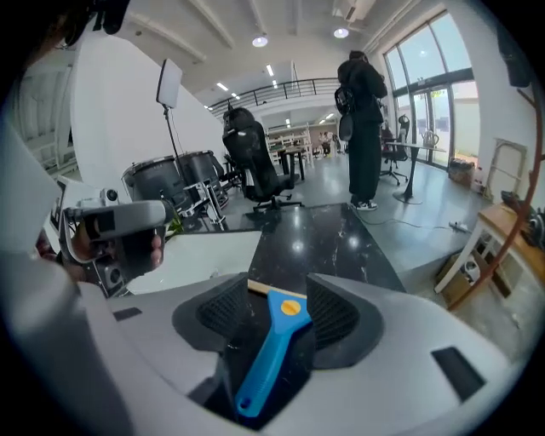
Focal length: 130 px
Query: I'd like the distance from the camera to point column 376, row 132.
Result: 0.873 meters
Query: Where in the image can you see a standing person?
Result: column 361, row 128
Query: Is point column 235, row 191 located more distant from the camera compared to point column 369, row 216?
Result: yes
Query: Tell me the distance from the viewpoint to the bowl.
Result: not visible
